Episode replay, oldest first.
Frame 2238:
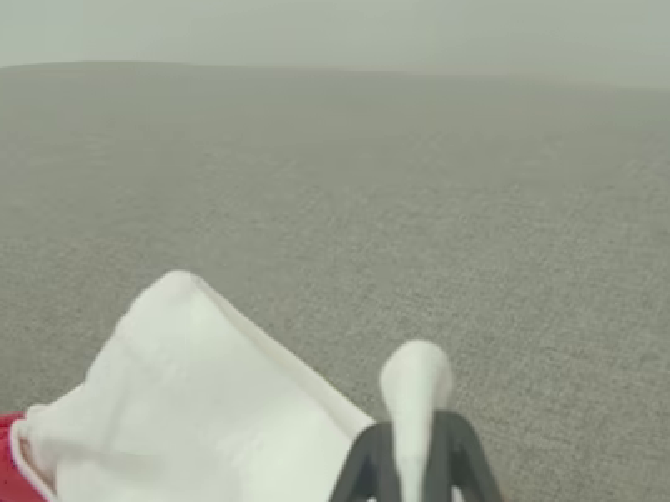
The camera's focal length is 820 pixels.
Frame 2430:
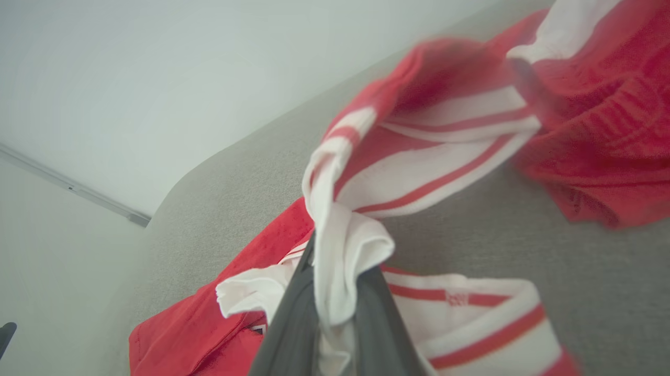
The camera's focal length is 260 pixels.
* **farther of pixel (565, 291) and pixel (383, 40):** Pixel (383, 40)
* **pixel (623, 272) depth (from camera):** 10.9 cm
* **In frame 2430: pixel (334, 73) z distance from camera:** 54.3 cm
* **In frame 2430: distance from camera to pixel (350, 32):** 47.4 cm
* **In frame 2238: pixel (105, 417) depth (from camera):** 15.5 cm
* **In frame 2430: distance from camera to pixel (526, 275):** 13.0 cm
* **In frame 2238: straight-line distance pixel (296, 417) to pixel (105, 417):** 3.9 cm
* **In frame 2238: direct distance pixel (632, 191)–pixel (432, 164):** 9.2 cm
